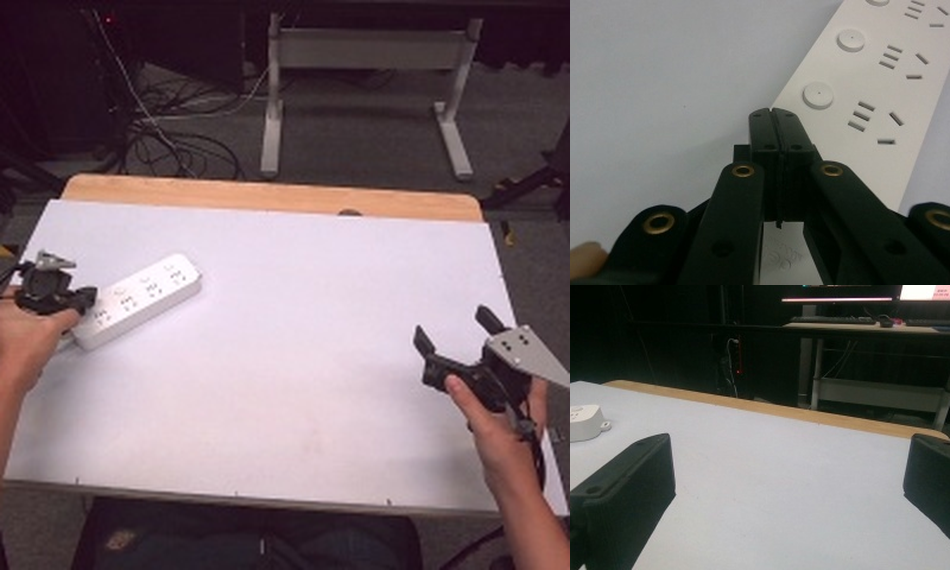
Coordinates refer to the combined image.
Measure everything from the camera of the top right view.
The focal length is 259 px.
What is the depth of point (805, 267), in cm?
8.2
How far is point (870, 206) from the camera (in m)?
0.062
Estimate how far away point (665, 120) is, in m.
0.159
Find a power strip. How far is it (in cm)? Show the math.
Location: (868, 89)
Opposite edges: (804, 58), (936, 106)
Size in the image = √((936 − 804)² + (106 − 58)²) = 140 px
True size ≈ 6.9 cm
Distance = focal length × true size ÷ size in the image = 259 × 6.9 ÷ 140 = 12.8 cm
